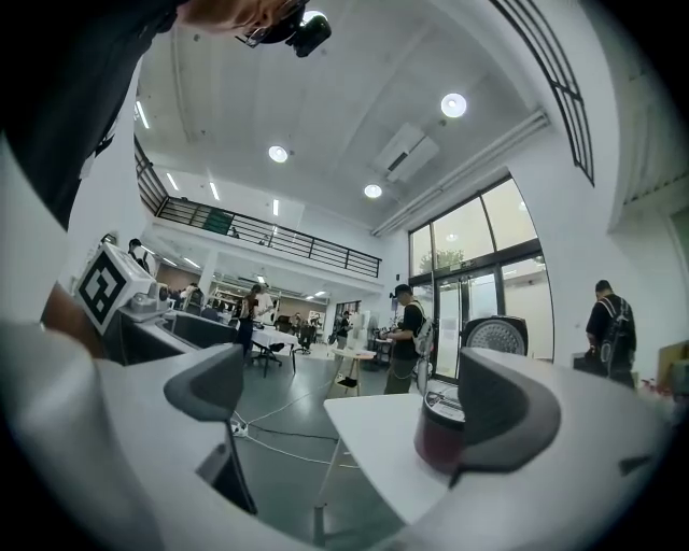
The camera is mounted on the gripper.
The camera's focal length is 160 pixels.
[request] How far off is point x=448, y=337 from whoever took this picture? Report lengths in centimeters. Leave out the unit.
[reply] 323
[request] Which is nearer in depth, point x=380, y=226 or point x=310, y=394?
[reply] point x=310, y=394
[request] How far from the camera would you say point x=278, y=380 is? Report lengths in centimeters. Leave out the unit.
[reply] 234
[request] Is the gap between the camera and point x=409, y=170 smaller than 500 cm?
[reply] Yes.
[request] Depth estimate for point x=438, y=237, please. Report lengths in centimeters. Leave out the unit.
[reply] 425
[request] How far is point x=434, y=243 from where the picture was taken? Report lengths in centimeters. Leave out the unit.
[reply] 433
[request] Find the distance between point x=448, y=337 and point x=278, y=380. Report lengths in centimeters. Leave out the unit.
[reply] 364
